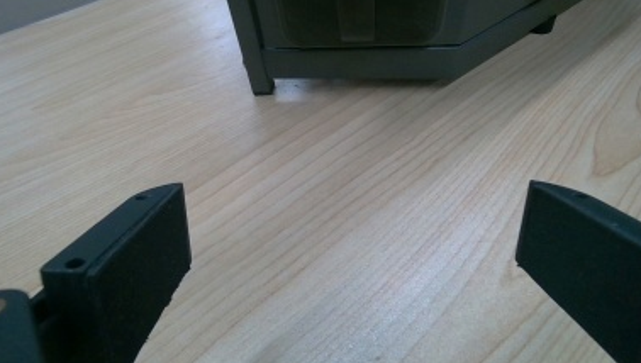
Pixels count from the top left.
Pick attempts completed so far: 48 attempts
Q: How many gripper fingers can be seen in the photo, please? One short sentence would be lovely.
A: There are two gripper fingers in view.
Q: Could you check if the table @ 360,226 is closer to the camera than 20 cm?
A: yes
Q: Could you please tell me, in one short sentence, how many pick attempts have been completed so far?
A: So far, 48 pick attempts have been completed.
Q: How far away from the viewer does the point at 611,326 sit? No need to be exact.
A: roughly 7 cm
Q: How far away from the viewer does the point at 382,51 sit? No need to be exact.
A: roughly 15 cm
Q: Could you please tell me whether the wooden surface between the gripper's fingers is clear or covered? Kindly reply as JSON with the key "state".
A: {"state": "clear"}
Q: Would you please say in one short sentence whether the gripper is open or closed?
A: The gripper is open.
